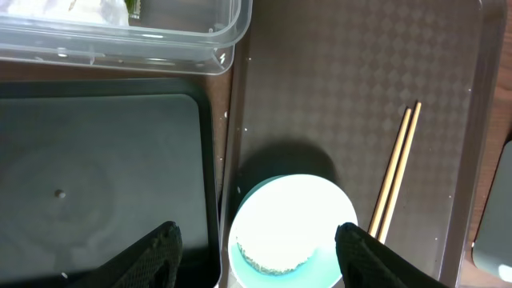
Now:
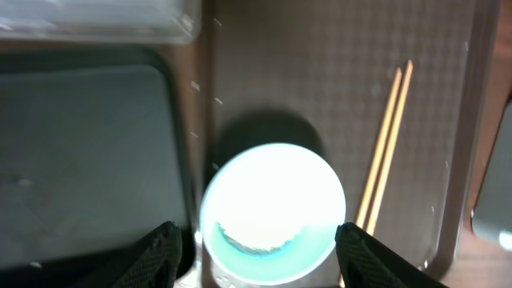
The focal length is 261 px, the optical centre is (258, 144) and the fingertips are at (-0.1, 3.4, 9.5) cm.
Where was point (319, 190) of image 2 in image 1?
[334, 217]
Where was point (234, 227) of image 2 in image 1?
[254, 248]
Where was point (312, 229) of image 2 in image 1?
[323, 251]
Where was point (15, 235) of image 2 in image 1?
[49, 246]
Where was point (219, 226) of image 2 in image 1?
[240, 247]
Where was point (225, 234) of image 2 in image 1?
[244, 254]
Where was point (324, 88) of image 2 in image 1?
[341, 122]
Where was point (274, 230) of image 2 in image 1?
[290, 252]
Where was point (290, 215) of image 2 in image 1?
[304, 238]
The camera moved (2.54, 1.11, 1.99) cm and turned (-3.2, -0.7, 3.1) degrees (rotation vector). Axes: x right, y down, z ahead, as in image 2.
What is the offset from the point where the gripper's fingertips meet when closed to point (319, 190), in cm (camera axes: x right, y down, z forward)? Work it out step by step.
Match in image 1: (334, 217)
Lens distortion: small
With the camera's turn undone = (334, 217) rotated by (3.2, 0.7, -3.1) degrees = (340, 198)
Shift in x = 340 - 319 = 21 px
Pixels from centre = 340 - 258 = 82 px
Depth = (focal length · move right - pixels from centre · move ahead) / shift = (261 · 2.54 - 82 · 1.99) / 21 = (662.94 - 163.18) / 21 = 499.76 / 21 = 23.8 cm
Right of the camera = (x - centre x) · depth / focal length = (319 - 258) · 23.8 / 261 = 5.6 cm
Down from the camera = (y - centre y) · depth / focal length = (190 - 144) · 23.8 / 261 = 4.2 cm
Offset = (right, down, depth) - fingertips = (5.6, 4.2, 23.8) - (-0.1, 3.4, 9.5) = (5.7, 0.8, 14.3) cm
If I closed now, would that point be between the fingertips? no
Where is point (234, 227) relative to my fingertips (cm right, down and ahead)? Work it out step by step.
Match in image 1: (254, 248)
Lens distortion: small
With the camera's turn undone = (254, 248) rotated by (3.2, 0.7, -3.1) degrees = (262, 231)
Shift in x = 262 - 234 = 28 px
Pixels from centre = 262 - 258 = 4 px
Depth = (focal length · move right - pixels from centre · move ahead) / shift = (261 · 2.54 - 4 · 1.99) / 28 = (662.94 - 7.96) / 28 = 654.98 / 28 = 23.4 cm
Right of the camera = (x - centre x) · depth / focal length = (234 - 258) · 23.4 / 261 = -2.2 cm
Down from the camera = (y - centre y) · depth / focal length = (227 - 144) · 23.4 / 261 = 7.4 cm
Offset = (right, down, depth) - fingertips = (-2.2, 7.4, 23.4) - (-0.1, 3.4, 9.5) = (-2.1, 4.0, 13.9) cm
If I closed now, would that point be between the fingertips? no
